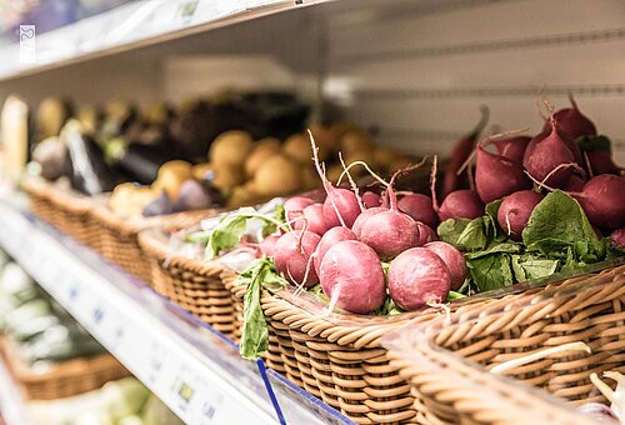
Camera distance of the eggplant at <86, 161>?
Approx. 2.23 metres

